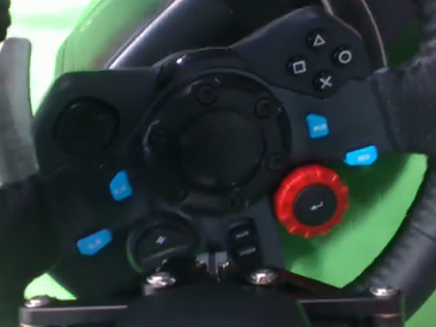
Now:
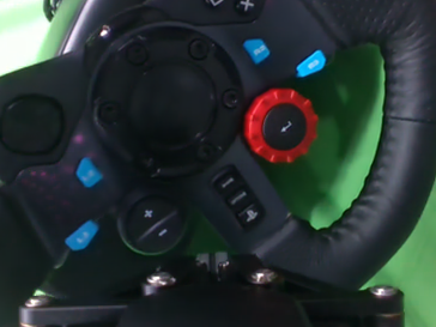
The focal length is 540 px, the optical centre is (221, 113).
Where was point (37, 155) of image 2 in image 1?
[81, 156]
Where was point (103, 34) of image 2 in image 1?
[180, 61]
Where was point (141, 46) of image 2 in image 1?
[213, 87]
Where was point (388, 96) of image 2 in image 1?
[417, 206]
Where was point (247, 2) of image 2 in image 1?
[326, 81]
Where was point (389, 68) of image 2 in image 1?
[430, 182]
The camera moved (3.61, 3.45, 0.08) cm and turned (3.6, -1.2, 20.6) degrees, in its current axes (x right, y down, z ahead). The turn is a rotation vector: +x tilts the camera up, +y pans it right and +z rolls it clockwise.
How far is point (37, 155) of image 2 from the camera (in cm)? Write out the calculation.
Match in image 1: (81, 156)
Lens distortion: small
With the camera's turn undone = (81, 156) rotated by (-3.6, 1.2, -20.6) degrees = (122, 234)
Shift in x = 122 - 37 = 85 px
Pixels from centre = 122 - 221 = -99 px
Depth = (focal length * move right - pixels from centre * move ahead) / shift = (540 * 3.61 - (-99) * 0.08) / 85 = (1949.4 - (-7.92)) / 85 = 1957.32 / 85 = 23.0 cm
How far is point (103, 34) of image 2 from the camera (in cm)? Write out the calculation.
Match in image 1: (180, 61)
Lens distortion: small
With the camera's turn undone = (180, 61) rotated by (-3.6, 1.2, -20.6) degrees = (182, 110)
Shift in x = 182 - 103 = 79 px
Pixels from centre = 182 - 221 = -39 px
Depth = (focal length * move right - pixels from centre * move ahead) / shift = (540 * 3.61 - (-39) * 0.08) / 79 = (1949.4 - (-3.12)) / 79 = 1952.52 / 79 = 24.7 cm
